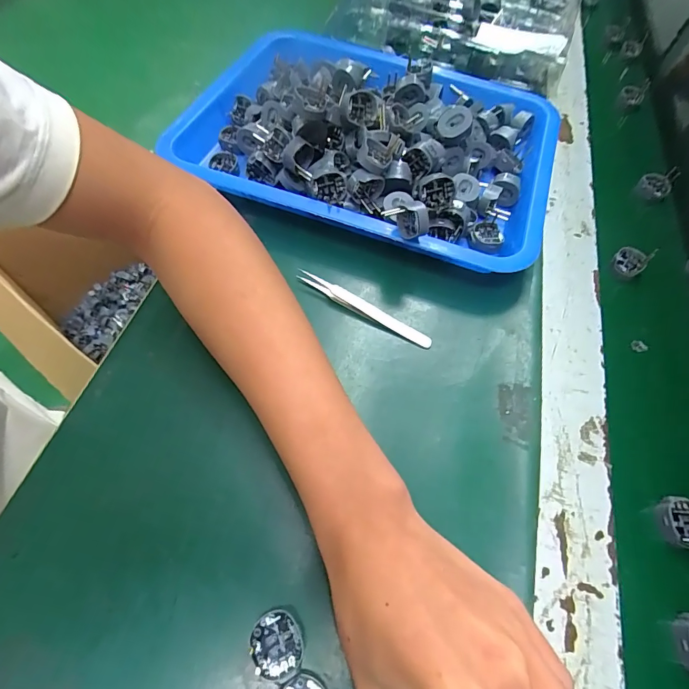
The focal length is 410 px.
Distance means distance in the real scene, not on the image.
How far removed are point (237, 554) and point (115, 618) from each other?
6.5 cm

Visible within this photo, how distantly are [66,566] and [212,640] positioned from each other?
8.8 cm

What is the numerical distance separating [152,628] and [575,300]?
0.361 meters

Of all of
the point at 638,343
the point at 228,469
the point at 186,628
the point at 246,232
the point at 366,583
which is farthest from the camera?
the point at 638,343

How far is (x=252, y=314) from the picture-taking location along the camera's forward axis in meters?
0.240

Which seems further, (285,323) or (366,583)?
(285,323)

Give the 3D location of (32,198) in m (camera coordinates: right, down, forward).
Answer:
(-0.160, -0.075, 0.209)

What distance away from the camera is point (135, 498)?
23.7 cm

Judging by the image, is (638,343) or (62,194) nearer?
(62,194)

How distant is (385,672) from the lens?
16.5cm

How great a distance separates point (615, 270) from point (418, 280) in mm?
185

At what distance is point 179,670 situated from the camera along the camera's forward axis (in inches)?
7.83

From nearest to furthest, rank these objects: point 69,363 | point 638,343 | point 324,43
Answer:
point 638,343 → point 324,43 → point 69,363

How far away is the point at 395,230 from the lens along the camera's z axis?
0.318 metres

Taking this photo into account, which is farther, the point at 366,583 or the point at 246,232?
the point at 246,232

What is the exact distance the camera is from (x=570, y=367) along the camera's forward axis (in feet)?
0.988

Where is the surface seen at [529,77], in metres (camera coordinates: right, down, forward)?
(0.235, -0.338, 0.516)

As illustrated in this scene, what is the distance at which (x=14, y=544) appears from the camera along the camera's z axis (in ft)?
0.718

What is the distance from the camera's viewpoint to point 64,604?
0.208 m

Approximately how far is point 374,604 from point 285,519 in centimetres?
7.5

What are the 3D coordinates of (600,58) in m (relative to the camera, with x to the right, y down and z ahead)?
(0.400, -0.446, 0.636)

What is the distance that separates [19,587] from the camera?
0.210 meters

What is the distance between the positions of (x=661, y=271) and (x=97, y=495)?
0.473 m
